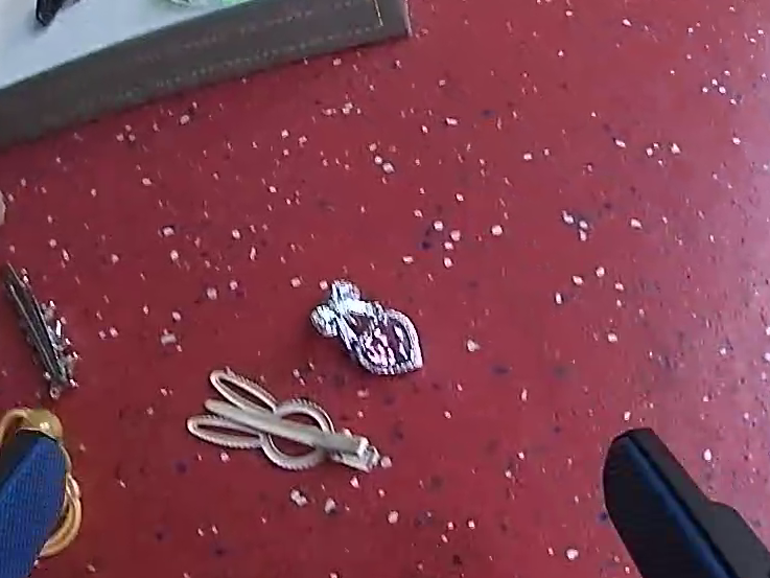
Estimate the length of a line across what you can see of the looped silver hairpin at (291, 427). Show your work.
Actual size ≈ 2.0 cm
Edge pixels: (276, 466), (302, 400)
Apparent size = √((302 - 276)² + (466 - 400)²) = 71 px
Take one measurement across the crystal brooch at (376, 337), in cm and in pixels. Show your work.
Actual size ≈ 3.3 cm
Edge pixels: (322, 299), (420, 368)
Apparent size = √((420 - 322)² + (368 - 299)²) = 120 px
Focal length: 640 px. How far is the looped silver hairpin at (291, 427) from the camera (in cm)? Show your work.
Depth = focal length × actual size / apparent size = 640 × 2.0 / 71 = 18.0 cm
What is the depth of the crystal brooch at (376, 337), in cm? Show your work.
Depth = focal length × actual size / apparent size = 640 × 3.3 / 120 = 17.6 cm
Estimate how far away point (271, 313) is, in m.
0.200
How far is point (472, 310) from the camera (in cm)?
18.3
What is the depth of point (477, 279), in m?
0.189
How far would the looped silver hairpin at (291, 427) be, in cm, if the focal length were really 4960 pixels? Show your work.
Depth = focal length × actual size / apparent size = 4960 × 2.0 / 71 = 139.7 cm
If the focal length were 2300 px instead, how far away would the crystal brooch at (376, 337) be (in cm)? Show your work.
Depth = focal length × actual size / apparent size = 2300 × 3.3 / 120 = 63.2 cm
